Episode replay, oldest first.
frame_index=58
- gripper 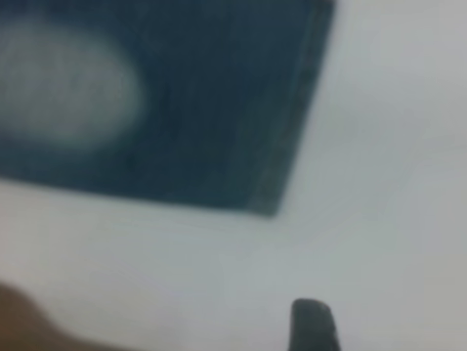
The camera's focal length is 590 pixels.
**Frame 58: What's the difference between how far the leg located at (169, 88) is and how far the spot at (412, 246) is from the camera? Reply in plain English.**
Looks like 2.5 inches.

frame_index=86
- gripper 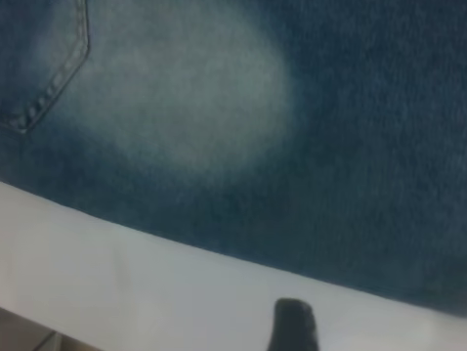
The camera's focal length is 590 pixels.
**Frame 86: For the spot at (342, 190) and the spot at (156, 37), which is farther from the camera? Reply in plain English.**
I think the spot at (156, 37).

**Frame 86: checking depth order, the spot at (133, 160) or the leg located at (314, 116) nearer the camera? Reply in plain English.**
Pretty sure it's the leg located at (314, 116).

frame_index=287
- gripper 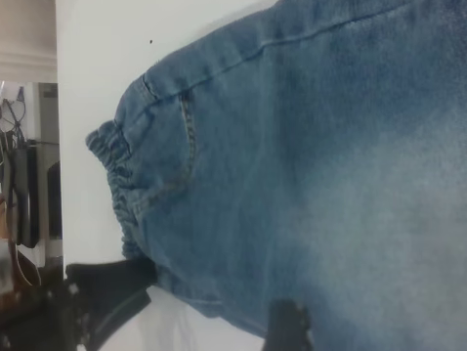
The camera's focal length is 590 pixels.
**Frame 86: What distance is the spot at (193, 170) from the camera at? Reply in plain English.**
Looks like 12.6 inches.

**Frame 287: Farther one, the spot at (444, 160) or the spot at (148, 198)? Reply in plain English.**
the spot at (148, 198)

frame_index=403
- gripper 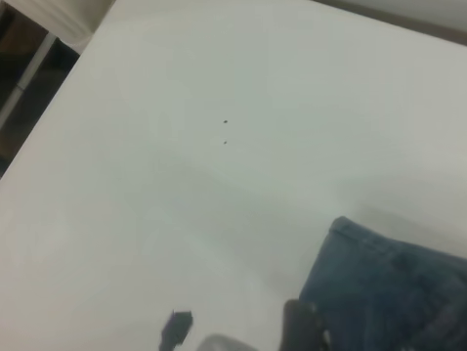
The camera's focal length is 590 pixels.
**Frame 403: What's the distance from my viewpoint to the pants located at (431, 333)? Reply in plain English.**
Looks like 15.7 inches.

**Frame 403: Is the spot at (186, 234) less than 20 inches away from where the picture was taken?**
No

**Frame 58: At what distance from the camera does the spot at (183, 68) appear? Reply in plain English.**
Close to 17.7 inches.

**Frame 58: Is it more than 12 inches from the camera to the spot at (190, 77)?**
Yes

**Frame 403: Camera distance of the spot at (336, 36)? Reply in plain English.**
Estimated at 23.1 inches.

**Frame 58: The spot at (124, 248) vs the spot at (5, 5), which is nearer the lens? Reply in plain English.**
The spot at (124, 248).

